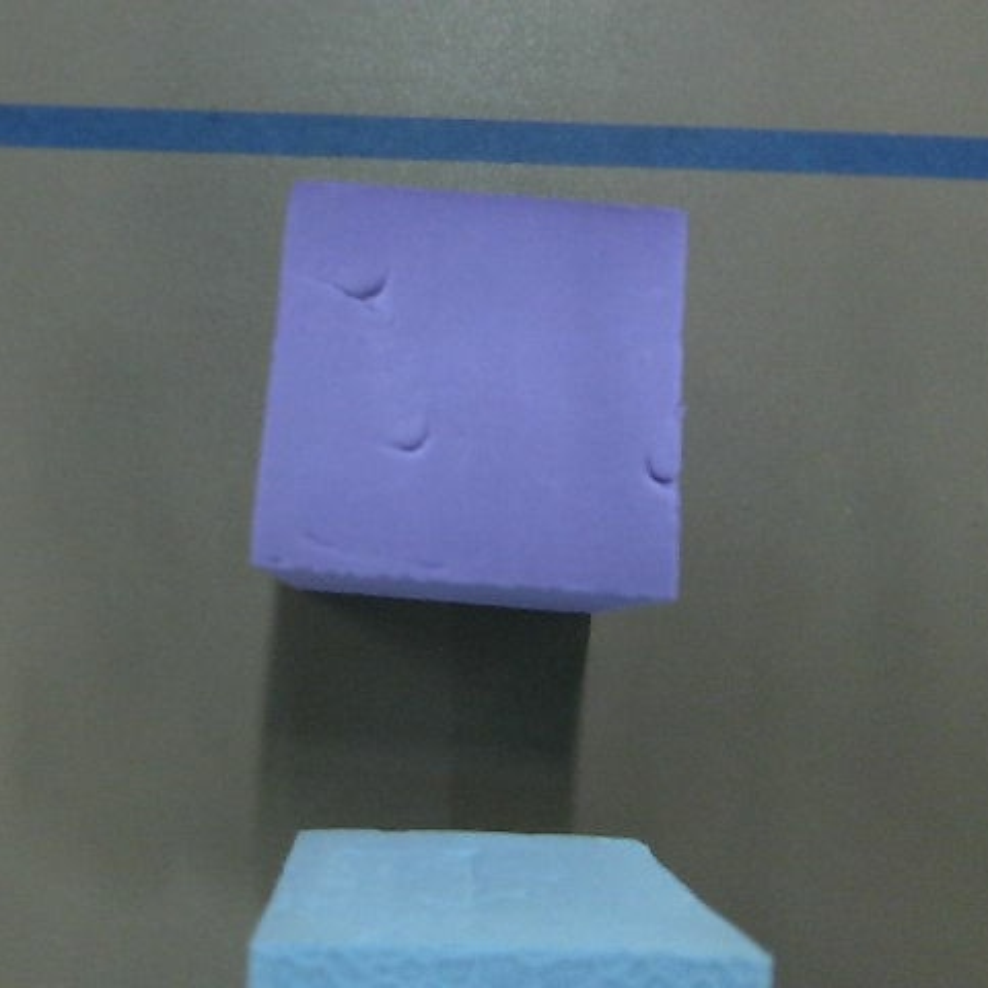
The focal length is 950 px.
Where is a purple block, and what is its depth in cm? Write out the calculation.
Pixel: (472, 420)
Edge pixels: (270, 381), (682, 415)
Size in the image = √((682 - 270)² + (415 - 381)²) = 413 px
Actual size ≈ 6.1 cm
Distance = focal length × actual size / size in the image = 950 × 6.1 / 413 = 14.0 cm
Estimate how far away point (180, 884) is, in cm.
18.6
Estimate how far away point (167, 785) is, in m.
0.189
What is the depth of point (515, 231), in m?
0.144
